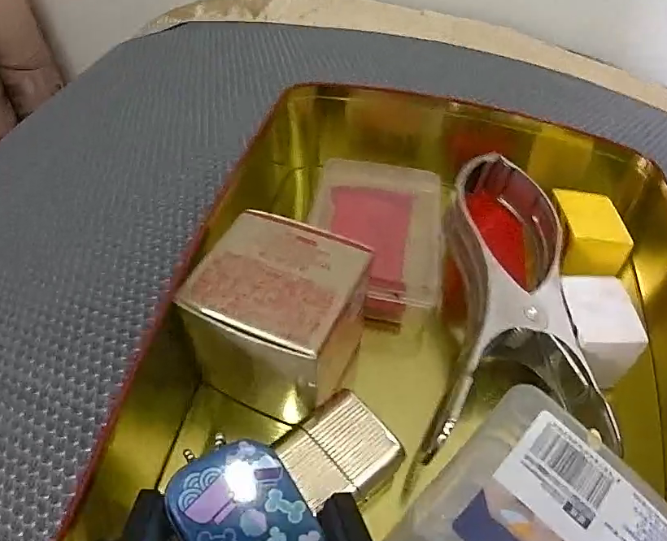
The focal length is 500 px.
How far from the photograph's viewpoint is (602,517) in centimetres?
10.5

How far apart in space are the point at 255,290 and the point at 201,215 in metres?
0.10

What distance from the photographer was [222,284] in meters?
0.15

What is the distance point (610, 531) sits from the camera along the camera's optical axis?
0.10 metres

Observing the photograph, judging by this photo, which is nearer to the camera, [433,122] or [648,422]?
[648,422]

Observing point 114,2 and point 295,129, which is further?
point 114,2

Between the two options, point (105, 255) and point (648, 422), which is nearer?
point (648, 422)

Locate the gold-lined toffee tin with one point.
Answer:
(121,395)

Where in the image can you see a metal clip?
(503,265)

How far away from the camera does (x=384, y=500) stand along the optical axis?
0.15 metres

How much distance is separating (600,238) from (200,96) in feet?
0.85

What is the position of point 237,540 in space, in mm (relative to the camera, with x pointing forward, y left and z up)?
(94, 19, -57)

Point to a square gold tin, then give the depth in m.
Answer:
(279,305), 0.143 m

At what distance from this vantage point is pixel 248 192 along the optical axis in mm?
191

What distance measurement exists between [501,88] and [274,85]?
6.14 inches

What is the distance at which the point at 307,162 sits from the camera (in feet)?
0.81

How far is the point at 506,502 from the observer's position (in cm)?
10.7

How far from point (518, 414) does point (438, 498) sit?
0.03 metres

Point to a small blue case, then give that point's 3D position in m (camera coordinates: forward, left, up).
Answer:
[247,533], at (0.095, 0.017, -0.055)

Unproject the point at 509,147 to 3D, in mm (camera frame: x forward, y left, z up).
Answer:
(226, -85, 61)

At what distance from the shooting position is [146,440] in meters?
0.14

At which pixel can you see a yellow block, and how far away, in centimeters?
[592, 228], 19.1 centimeters

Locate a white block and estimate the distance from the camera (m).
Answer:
(604, 322), 0.159 m
